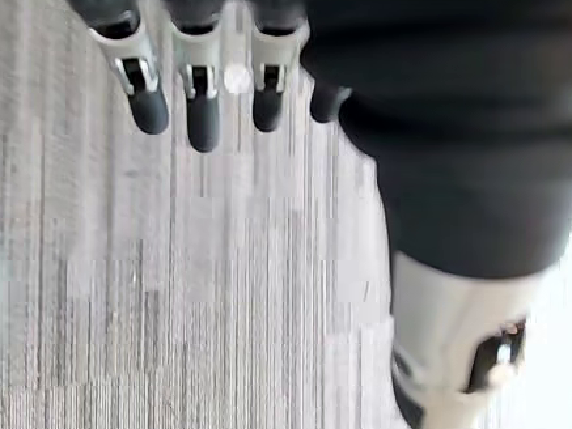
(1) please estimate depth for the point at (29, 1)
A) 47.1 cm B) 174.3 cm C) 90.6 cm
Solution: A
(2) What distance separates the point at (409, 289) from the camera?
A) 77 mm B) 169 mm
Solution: A
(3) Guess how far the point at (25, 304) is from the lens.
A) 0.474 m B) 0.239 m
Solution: A
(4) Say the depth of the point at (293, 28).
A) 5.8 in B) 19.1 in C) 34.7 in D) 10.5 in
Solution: A
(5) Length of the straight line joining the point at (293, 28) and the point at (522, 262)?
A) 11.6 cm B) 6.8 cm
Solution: A
